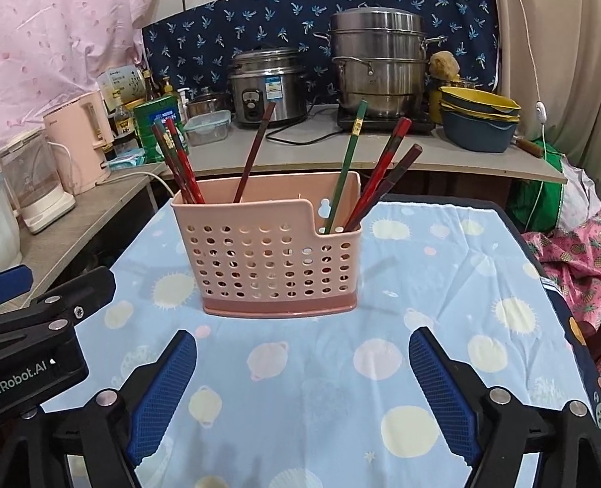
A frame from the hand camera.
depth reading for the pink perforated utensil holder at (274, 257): 30.2 centimeters
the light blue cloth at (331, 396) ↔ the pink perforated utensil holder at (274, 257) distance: 14.5 centimeters
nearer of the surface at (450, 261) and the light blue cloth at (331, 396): The light blue cloth at (331, 396)
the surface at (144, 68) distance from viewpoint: 110.1 centimeters
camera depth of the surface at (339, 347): 30.5 centimeters
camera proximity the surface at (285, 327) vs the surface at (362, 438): The surface at (362, 438)
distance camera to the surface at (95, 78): 87.1 centimeters
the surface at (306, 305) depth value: 34.1 centimeters
